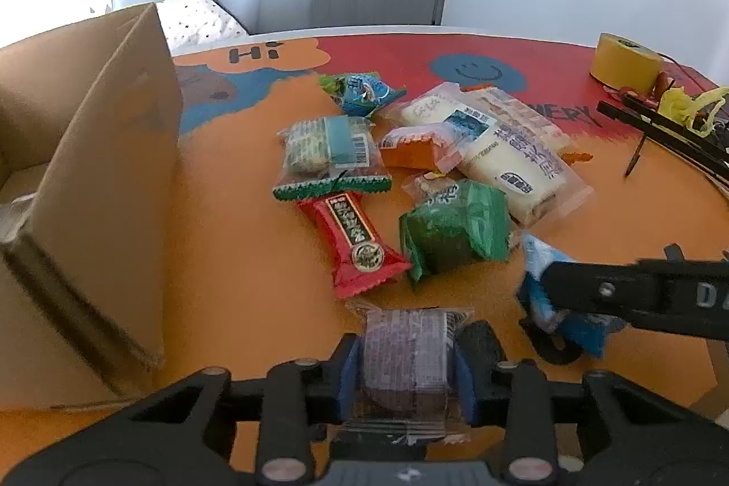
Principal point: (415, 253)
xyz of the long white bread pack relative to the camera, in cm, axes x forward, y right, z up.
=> (23.5, 5.6, 5.5)
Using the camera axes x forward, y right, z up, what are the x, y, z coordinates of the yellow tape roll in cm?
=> (37.6, 23.5, 20.0)
